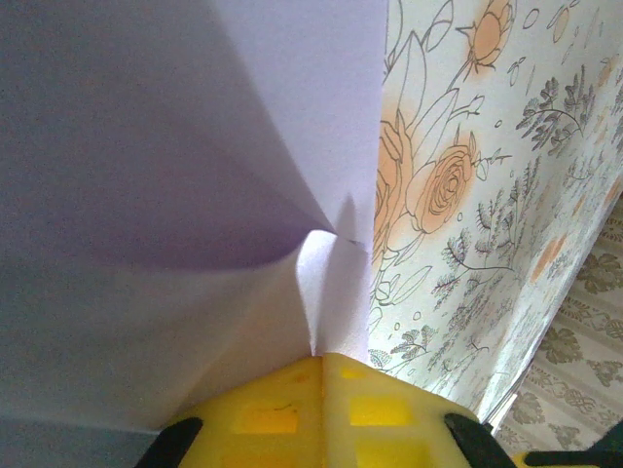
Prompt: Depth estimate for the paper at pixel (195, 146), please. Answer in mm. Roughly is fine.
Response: 48

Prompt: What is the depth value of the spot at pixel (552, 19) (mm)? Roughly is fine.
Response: 109

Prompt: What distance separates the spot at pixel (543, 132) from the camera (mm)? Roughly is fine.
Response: 148

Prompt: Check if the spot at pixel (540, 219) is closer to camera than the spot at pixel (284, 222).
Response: no

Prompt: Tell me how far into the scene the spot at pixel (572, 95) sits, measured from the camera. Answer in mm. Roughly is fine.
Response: 155

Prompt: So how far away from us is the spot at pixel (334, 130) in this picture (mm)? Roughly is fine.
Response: 65

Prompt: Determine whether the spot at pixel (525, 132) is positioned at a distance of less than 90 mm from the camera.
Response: no

